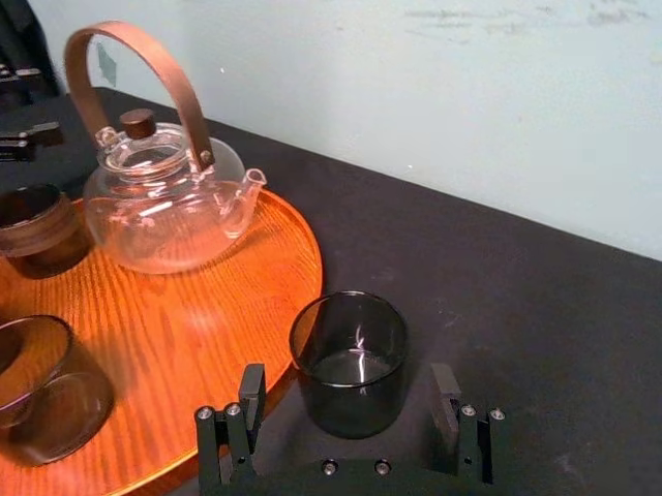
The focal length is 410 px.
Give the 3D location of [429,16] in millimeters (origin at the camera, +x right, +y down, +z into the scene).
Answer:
(82, -202, 343)

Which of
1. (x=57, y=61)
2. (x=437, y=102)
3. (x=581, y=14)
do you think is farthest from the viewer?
(x=57, y=61)

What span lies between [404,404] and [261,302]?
13.5 cm

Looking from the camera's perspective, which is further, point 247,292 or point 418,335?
point 247,292

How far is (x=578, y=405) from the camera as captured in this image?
24.2 centimetres

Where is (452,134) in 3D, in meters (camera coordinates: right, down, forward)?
(0.115, -0.115, 0.392)

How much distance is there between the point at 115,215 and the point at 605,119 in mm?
386

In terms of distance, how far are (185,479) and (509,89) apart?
366 mm

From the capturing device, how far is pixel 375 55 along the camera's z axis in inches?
15.54

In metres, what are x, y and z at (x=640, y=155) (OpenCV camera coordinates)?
(0.232, -0.075, 0.305)

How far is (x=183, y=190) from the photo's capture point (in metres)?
0.318

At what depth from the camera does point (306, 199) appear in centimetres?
43.6

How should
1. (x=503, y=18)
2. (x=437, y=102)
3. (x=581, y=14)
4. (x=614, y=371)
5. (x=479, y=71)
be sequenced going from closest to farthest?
1. (x=614, y=371)
2. (x=581, y=14)
3. (x=503, y=18)
4. (x=479, y=71)
5. (x=437, y=102)

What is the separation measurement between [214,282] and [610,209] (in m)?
0.339

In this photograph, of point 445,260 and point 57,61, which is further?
point 57,61

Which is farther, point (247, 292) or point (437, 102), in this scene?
point (437, 102)

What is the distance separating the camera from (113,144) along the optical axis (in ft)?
1.109

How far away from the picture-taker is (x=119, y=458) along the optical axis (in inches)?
9.29

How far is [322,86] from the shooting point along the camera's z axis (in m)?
0.459

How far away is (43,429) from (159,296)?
0.437 ft

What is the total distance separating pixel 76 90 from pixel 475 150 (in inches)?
13.73

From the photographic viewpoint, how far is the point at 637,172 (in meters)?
0.312

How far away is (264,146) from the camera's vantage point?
1.779 ft
